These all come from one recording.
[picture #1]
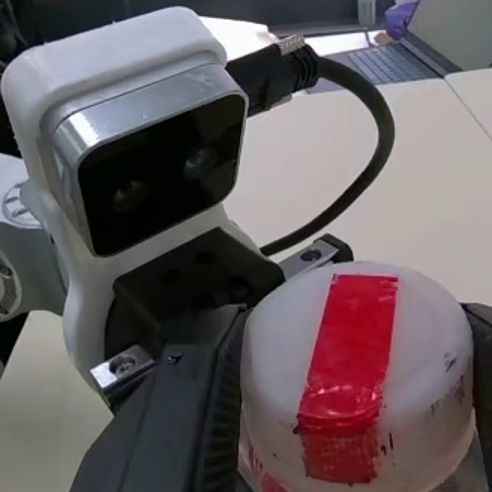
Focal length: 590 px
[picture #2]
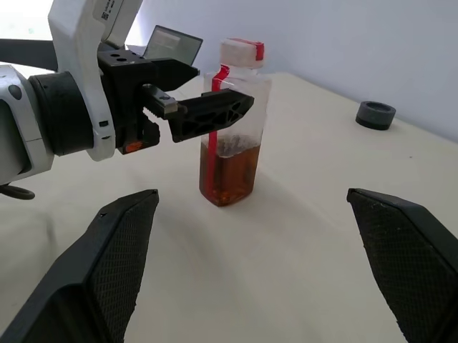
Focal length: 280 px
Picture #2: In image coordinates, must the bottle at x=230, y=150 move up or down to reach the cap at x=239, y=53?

up

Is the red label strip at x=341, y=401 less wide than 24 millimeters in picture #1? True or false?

true

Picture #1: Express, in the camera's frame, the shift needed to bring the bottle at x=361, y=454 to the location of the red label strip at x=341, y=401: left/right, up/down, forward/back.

3 millimeters to the left, then 8 millimeters up, then 1 millimeter back

